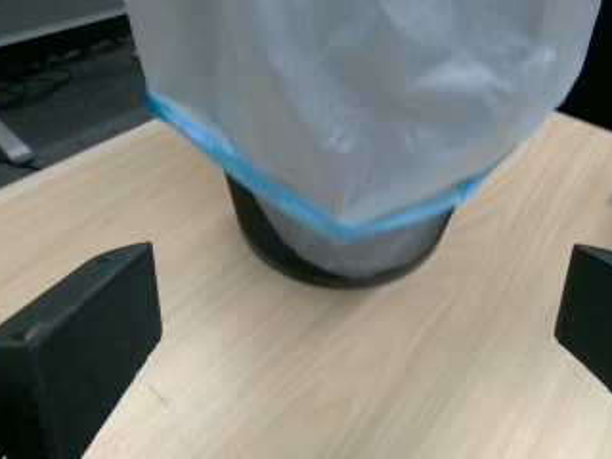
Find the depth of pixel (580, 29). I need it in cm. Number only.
15.8
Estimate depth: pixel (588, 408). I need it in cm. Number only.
25.5
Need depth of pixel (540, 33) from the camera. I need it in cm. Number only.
14.6
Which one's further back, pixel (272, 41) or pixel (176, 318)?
pixel (176, 318)
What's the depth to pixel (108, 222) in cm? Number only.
36.3
